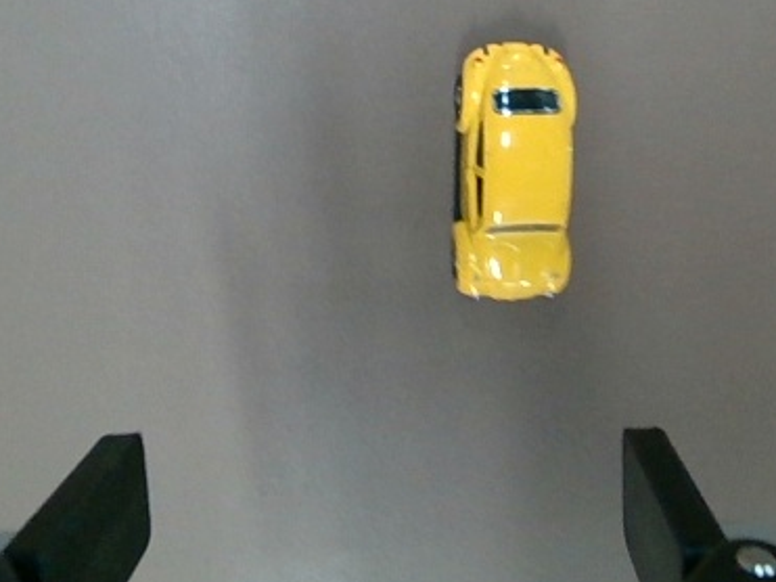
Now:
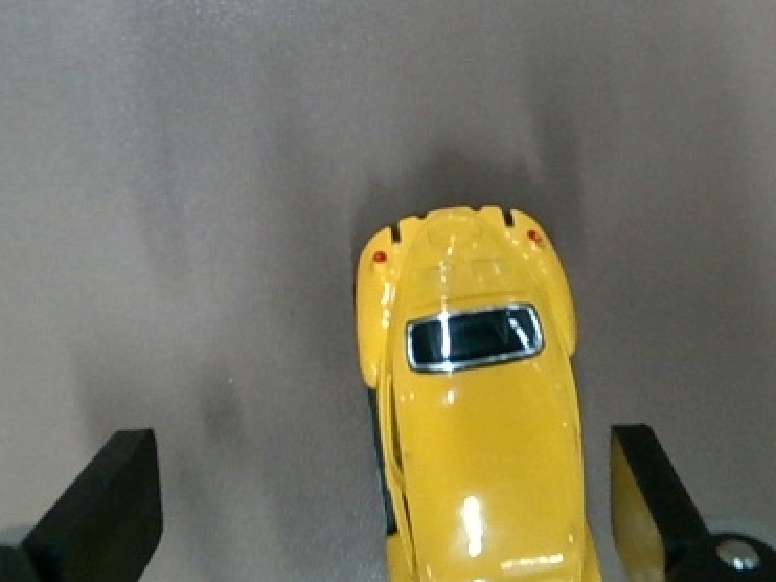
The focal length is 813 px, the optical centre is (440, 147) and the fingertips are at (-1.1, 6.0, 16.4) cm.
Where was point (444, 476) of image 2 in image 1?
[505, 166]
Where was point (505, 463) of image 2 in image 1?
[536, 166]
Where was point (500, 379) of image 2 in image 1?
[538, 123]
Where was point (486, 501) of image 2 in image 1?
[524, 184]
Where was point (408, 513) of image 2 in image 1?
[481, 189]
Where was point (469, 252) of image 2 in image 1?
[526, 61]
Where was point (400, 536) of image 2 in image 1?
[469, 210]
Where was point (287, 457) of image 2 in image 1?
[397, 173]
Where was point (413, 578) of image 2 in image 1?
[477, 229]
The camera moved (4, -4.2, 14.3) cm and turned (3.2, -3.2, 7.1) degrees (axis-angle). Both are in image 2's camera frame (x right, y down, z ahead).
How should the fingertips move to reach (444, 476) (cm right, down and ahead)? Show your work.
Same point in image 1: (505, 166)
Lens distortion: small
Without the rotation = (505, 166) rotated by (-3.2, 3.2, -7.1) degrees = (556, 201)
Disparity in y = 201 - 476 = -275 px
Pixels from centre = 201 - 147 = 54 px
Depth = (focal length * move down - pixels from centre * move ahead) / disparity = (813 * (-4.2) - 54 * 14.3) / (-275) = (-3414.6 - 772.2) / (-275) = -4186.8 / (-275) = 15.2 cm
Right of the camera = (x - centre x) * depth / focal length = (444 - 440) * 15.2 / 813 = 0.1 cm
Down from the camera = (y - centre y) * depth / focal length = (476 - 147) * 15.2 / 813 = 6.2 cm
Offset = (right, down, depth) - fingertips = (0.1, 6.2, 15.2) - (-1.1, 6.0, 16.4) = (1.2, 0.2, -1.2) cm
Between the fingers? yes
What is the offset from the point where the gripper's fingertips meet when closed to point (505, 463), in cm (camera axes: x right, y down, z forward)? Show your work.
Same point in image 1: (536, 166)
Lens distortion: small
Without the rotation = (536, 166) rotated by (-3.2, 3.2, -7.1) degrees = (587, 197)
Disparity in y = 197 - 463 = -266 px
Pixels from centre = 197 - 147 = 50 px
Depth = (focal length * move down - pixels from centre * move ahead) / disparity = (813 * (-4.2) - 50 * 14.3) / (-266) = (-3414.6 - 715) / (-266) = -4129.6 / (-266) = 15.5 cm
Right of the camera = (x - centre x) * depth / focal length = (505 - 440) * 15.5 / 813 = 1.2 cm
Down from the camera = (y - centre y) * depth / focal length = (463 - 147) * 15.5 / 813 = 6.0 cm
Offset = (right, down, depth) - fingertips = (1.2, 6.0, 15.5) - (-1.1, 6.0, 16.4) = (2.3, 0.0, -0.9) cm
Between the fingers? maybe
